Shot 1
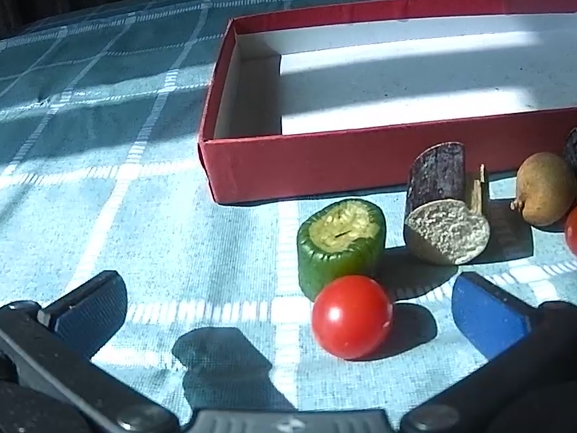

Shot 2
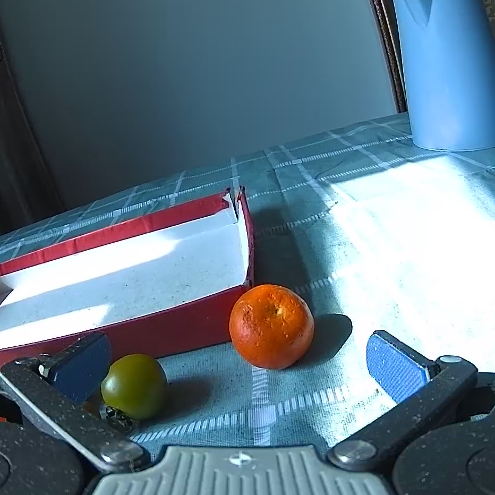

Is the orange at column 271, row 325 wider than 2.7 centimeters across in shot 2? yes
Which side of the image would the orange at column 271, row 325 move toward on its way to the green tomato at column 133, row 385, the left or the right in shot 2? left
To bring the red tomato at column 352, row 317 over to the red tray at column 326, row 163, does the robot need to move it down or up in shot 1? up
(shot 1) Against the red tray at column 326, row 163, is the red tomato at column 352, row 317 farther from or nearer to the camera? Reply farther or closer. closer
